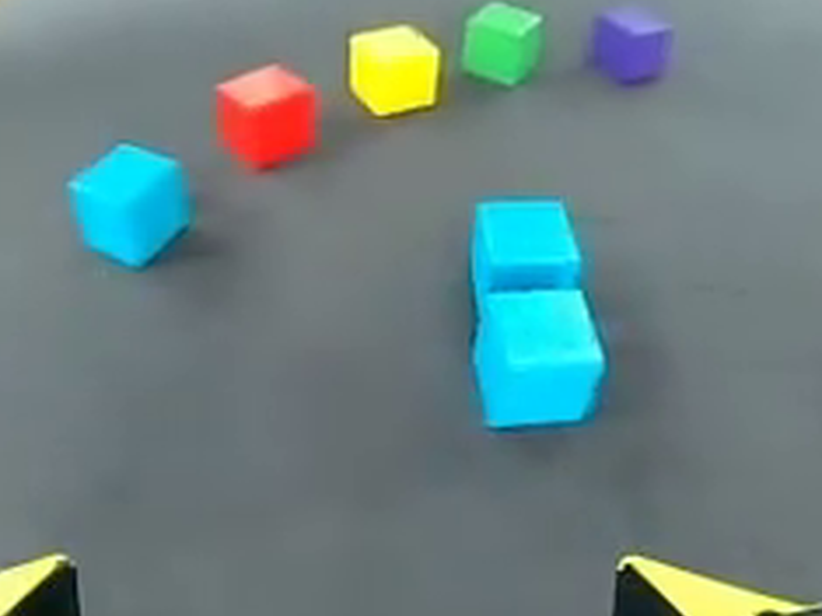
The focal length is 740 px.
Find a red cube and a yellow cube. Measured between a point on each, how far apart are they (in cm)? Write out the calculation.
Red cube: pixel (267, 110), depth ~ 29.1 cm
Yellow cube: pixel (393, 57), depth ~ 31.8 cm
Gap in the image plane ~ 6.1 cm
Depth gap = 31.8 - 29.1 = 2.7 cm
Total distance = sqrt(gap in the image plane**2 + depth gap**2) = sqrt(6.1**2 + 2.7**2) = 6.7 cm
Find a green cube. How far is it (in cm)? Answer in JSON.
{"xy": [501, 54], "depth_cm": 34.9}
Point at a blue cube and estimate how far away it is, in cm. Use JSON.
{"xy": [127, 197], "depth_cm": 24.7}
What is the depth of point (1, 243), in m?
0.28
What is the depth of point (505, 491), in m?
0.21
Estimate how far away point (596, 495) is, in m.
0.20
